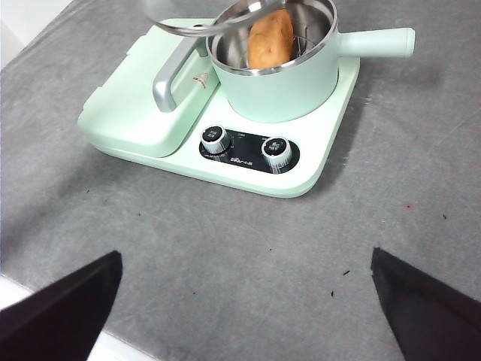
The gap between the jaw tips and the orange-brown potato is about 33.2 cm.
